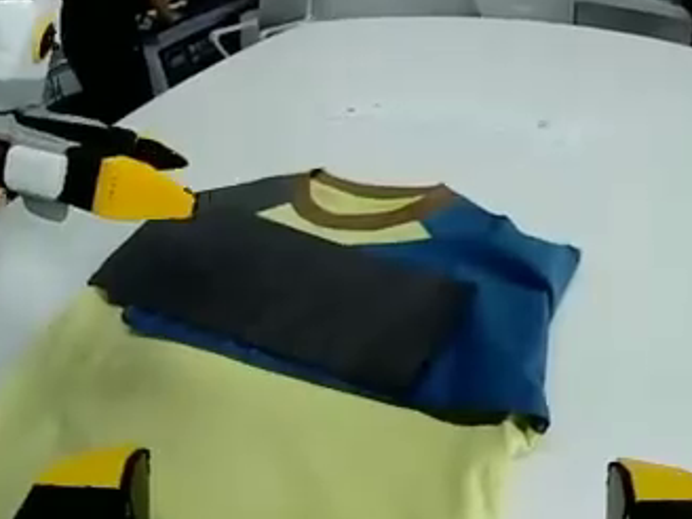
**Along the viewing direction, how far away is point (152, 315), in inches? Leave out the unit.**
11.7

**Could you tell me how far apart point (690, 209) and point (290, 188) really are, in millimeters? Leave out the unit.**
357

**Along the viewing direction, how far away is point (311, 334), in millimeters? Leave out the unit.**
262

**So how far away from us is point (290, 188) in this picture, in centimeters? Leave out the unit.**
39.8

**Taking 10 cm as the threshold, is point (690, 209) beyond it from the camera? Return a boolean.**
true

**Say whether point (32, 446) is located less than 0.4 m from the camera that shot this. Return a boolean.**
true

